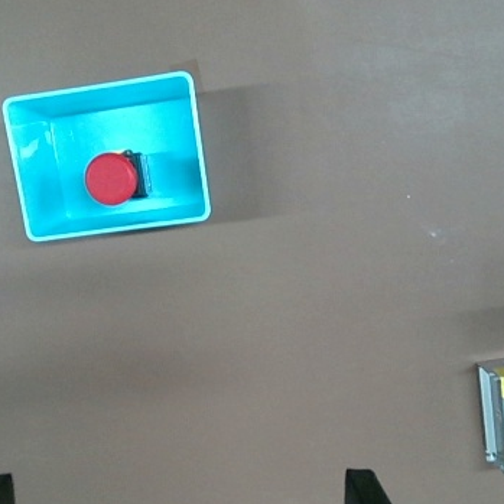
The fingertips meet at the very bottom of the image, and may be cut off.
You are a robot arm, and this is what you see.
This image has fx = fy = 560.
How does the arm need to move the fingertips, in the gripper frame, to reach the bin @ (x=100, y=91)?
Left 0.080 metres; up 0.177 metres; forward 0.276 metres.

Looking through the wrist camera, do I go up or down to face the button @ (x=110, y=179) head-on?
Up.

From the fingertips, how far forward (along the gripper axis) is the button @ (x=110, y=179)?
Approx. 0.266 metres.

Which way is the button @ (x=110, y=179), left or right of the gripper jaws?
Left.

